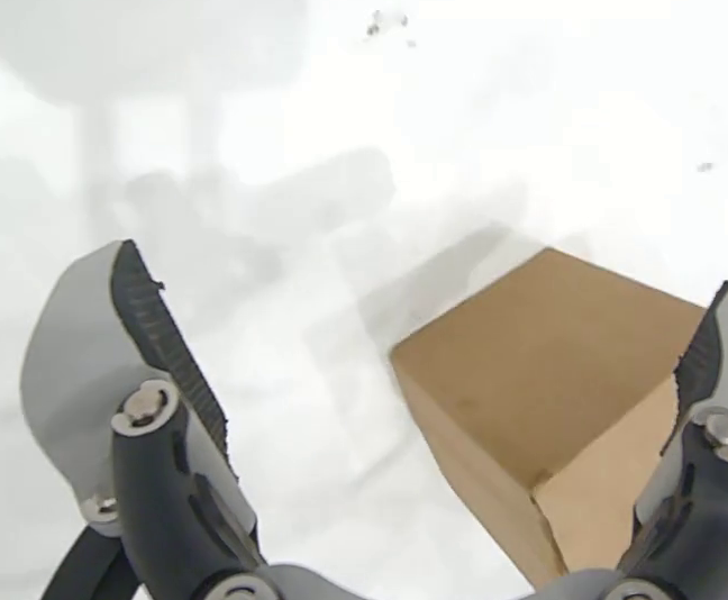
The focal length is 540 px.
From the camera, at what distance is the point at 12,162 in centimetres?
13.5

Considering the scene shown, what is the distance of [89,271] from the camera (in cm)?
10.9

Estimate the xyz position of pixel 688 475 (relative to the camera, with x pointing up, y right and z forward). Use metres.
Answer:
(-0.026, 0.048, 0.075)

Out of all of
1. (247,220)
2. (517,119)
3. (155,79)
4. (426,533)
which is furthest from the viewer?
(426,533)

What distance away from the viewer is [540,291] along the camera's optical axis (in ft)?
0.624

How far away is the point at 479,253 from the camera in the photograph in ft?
0.653

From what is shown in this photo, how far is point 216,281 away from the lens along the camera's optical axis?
0.541 ft

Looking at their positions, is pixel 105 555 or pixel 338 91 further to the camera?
pixel 338 91

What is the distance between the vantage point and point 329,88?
6.10 inches

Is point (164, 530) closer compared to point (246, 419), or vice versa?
point (164, 530)

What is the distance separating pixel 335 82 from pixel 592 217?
12.4cm

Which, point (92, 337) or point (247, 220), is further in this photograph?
point (247, 220)

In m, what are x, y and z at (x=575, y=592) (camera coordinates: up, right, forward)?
(-0.034, 0.024, 0.061)

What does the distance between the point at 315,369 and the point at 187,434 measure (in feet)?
0.339

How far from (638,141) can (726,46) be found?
63 millimetres

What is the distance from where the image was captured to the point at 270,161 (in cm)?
15.7

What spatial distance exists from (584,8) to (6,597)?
271 millimetres

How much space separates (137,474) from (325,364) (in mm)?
113

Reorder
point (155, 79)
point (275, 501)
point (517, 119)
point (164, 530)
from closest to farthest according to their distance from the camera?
point (164, 530), point (155, 79), point (517, 119), point (275, 501)

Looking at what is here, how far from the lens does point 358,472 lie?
0.216 meters

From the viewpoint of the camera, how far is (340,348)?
0.626 feet

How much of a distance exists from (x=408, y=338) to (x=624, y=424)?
0.276 feet

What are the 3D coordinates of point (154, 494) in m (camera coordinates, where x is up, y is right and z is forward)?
(-0.026, -0.028, 0.077)
